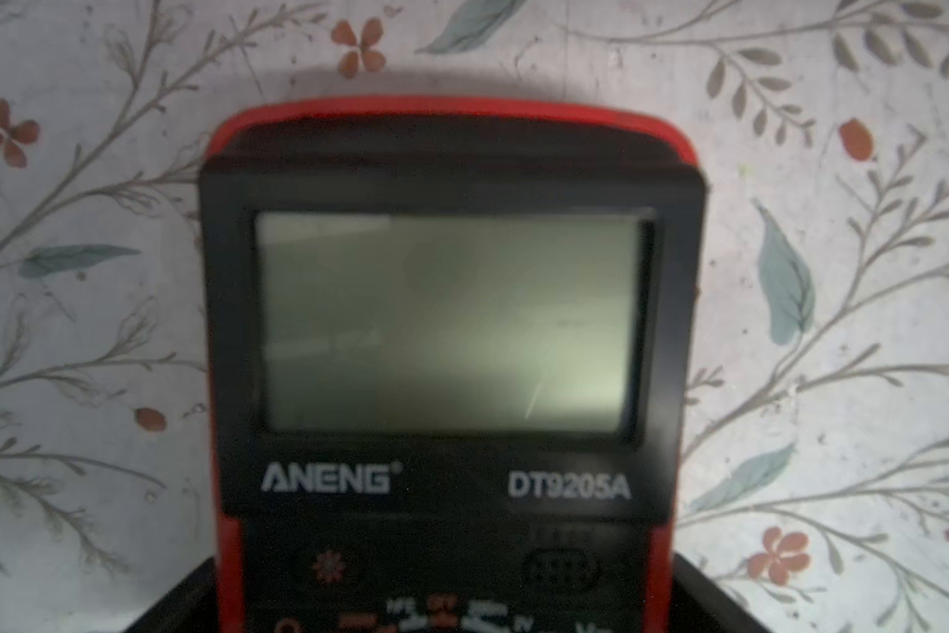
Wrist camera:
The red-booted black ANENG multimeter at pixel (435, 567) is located 1.1 in from the end effector's fingertips.
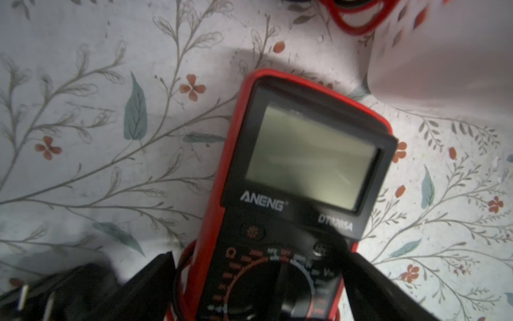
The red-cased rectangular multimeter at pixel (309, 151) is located 2.4 in from the end effector's fingertips.
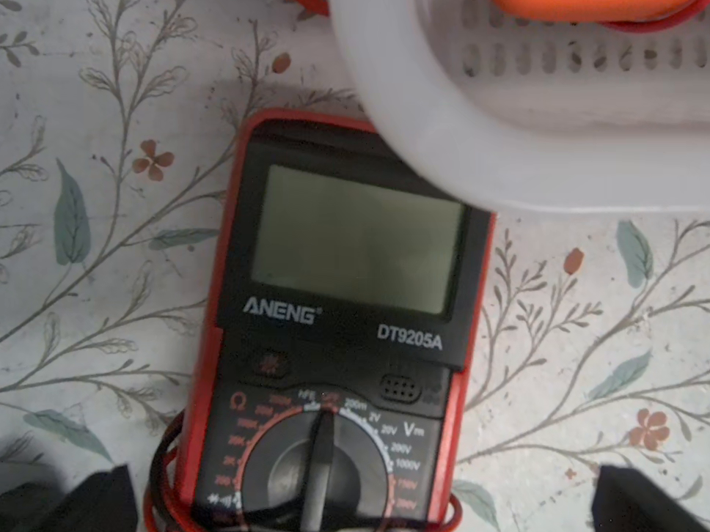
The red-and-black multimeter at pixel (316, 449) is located 2.2 in from the end effector's fingertips.
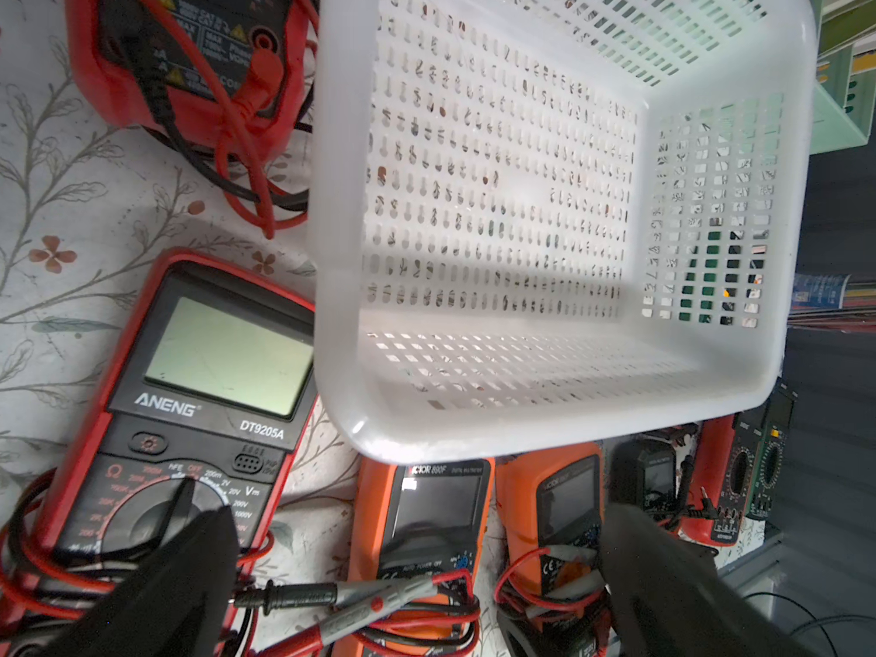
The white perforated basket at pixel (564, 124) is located 11.6 in from the end effector's fingertips.
